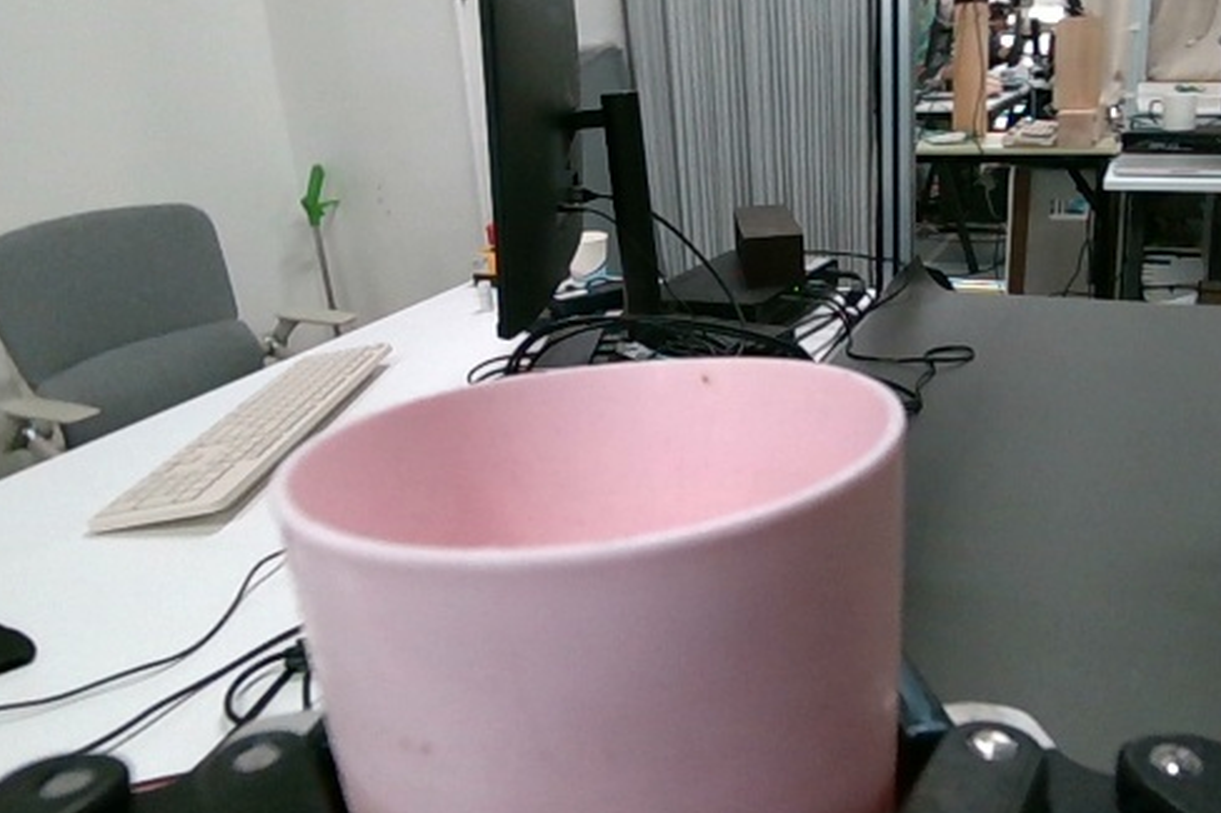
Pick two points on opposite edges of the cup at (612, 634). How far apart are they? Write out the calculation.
True size ≈ 6.1 cm
Endpoints: (306, 634), (899, 634)
Size in the image = 899 - 306 = 593 px
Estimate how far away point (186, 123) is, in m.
2.319
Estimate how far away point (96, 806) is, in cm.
10.5
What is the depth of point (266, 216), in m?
2.539
